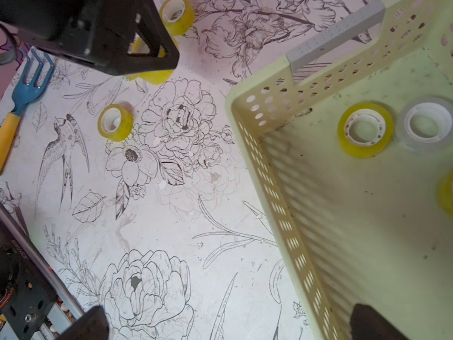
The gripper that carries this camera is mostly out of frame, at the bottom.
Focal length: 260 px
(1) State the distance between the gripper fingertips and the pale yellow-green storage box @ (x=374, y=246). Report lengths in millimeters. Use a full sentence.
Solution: Right now, the pale yellow-green storage box @ (x=374, y=246) is 196 mm from the gripper tips.
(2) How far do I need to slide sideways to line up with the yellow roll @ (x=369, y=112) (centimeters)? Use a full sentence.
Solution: Measured sideways from the fingers, the position of the yellow roll @ (x=369, y=112) is 13.4 cm to the right.
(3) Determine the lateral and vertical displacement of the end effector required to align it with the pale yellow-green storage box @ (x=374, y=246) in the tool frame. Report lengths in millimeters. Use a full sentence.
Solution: To line the gripper up with the pale yellow-green storage box @ (x=374, y=246) in its own frame, it should move 133 mm to the right and 72 mm down.
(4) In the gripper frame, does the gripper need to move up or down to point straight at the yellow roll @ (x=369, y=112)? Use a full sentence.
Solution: In the gripper frame, pointing straight at the yellow roll @ (x=369, y=112) requires the gripper to move up.
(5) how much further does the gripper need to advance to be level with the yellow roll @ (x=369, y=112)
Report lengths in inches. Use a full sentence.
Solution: Moving straight along its axis, the tool tip reaches the level of the yellow roll @ (x=369, y=112) after 7.4 in.
